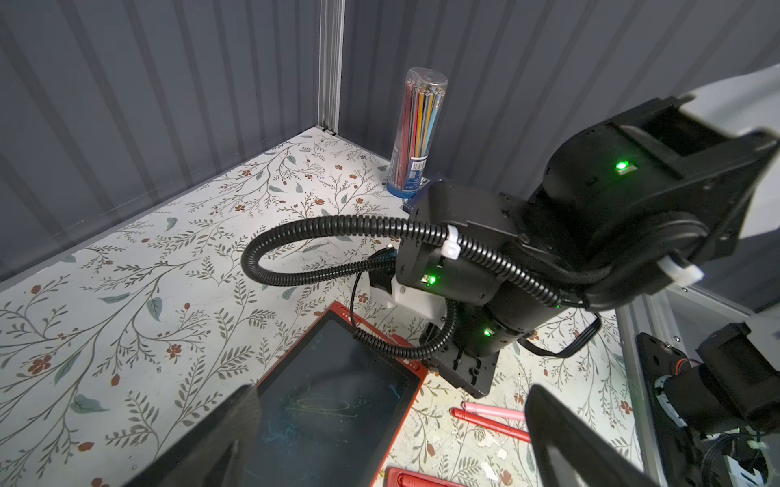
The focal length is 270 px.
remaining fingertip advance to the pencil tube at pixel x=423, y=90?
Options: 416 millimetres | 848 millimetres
416 millimetres

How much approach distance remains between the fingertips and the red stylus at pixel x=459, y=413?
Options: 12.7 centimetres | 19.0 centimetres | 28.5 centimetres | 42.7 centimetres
12.7 centimetres

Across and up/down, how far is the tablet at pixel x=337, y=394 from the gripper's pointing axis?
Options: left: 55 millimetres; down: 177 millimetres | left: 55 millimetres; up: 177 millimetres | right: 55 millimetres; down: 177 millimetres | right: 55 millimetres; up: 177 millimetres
left: 55 millimetres; down: 177 millimetres

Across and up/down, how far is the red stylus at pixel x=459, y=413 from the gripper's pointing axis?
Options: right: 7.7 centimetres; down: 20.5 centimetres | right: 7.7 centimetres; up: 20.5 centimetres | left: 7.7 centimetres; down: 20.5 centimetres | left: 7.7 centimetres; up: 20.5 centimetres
right: 7.7 centimetres; down: 20.5 centimetres

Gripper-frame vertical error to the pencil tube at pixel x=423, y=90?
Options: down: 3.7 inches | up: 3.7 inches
up: 3.7 inches

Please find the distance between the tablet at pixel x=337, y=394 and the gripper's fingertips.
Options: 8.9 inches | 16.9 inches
8.9 inches

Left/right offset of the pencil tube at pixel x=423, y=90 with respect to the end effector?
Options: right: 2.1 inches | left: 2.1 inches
right: 2.1 inches

